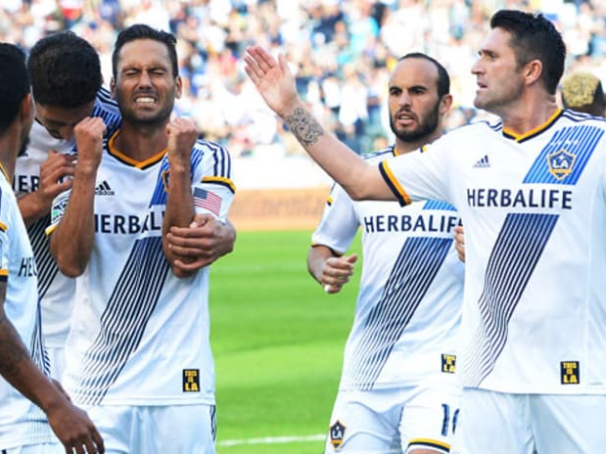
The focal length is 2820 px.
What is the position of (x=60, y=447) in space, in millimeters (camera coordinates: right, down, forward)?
(-797, 724, 9258)

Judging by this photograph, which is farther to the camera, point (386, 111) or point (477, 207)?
point (386, 111)

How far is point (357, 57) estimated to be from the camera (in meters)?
68.9

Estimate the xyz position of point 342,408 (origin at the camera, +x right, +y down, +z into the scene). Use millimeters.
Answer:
(190, 879, 13656)

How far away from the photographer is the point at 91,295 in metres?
11.7

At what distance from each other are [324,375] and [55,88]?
14663mm

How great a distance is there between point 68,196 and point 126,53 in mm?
640

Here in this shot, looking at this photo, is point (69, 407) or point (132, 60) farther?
point (132, 60)

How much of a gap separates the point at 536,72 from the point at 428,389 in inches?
99.0

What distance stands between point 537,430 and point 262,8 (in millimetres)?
60020

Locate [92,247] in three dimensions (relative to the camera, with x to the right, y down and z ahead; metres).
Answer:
(-0.86, 0.08, 11.52)

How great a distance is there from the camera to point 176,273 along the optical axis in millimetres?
11344

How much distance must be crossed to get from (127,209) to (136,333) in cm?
51

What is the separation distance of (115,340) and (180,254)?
0.63 metres

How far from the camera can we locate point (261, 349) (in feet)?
96.1

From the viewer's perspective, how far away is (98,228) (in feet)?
38.1

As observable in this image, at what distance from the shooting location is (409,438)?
43.6 ft

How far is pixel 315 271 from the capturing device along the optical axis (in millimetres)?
14086

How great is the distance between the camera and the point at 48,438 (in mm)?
9219

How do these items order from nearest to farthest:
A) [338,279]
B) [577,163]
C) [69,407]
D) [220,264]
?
[69,407], [577,163], [338,279], [220,264]

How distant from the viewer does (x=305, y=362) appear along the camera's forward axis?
2745cm

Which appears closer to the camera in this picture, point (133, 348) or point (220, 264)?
point (133, 348)

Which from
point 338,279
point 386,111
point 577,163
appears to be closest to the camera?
point 577,163
